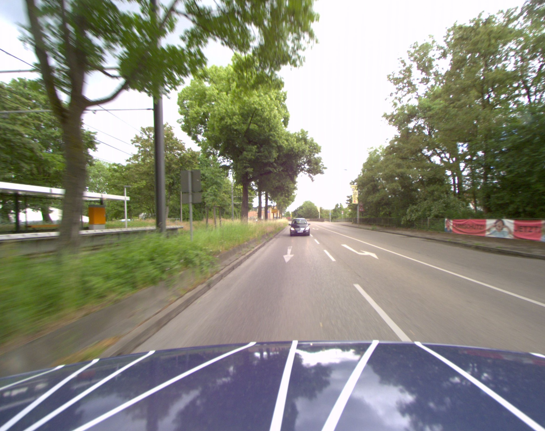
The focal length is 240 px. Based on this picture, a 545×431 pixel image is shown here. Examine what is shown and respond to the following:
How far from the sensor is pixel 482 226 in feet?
42.9

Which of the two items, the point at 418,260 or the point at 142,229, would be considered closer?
the point at 418,260

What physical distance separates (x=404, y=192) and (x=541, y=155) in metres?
15.9

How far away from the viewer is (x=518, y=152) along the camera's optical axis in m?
10.3

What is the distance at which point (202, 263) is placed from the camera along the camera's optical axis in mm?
6471

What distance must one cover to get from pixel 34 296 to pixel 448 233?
66.4 feet

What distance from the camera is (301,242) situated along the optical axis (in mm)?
16489

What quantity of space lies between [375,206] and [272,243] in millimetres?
23906

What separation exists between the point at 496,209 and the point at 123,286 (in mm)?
18454

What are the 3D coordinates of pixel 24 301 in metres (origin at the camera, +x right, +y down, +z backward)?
(-3.09, 1.08, -3.31)

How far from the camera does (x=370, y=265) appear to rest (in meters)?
7.58

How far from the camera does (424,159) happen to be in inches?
873

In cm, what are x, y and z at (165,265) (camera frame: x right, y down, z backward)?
(-216, 105, -513)

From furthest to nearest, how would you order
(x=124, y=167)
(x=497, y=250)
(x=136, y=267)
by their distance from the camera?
(x=124, y=167), (x=497, y=250), (x=136, y=267)

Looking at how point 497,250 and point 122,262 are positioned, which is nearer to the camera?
point 122,262

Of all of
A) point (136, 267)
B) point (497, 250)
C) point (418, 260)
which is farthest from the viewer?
point (497, 250)

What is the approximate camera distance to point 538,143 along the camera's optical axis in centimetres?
982

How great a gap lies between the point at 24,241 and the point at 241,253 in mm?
11903

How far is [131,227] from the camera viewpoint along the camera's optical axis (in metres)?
25.6

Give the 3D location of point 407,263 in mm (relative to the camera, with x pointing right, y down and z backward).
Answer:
(4611, 1626, -7646)

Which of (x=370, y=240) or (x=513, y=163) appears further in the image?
(x=370, y=240)

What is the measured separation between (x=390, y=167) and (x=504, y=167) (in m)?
10.1

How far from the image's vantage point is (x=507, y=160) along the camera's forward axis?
1149cm
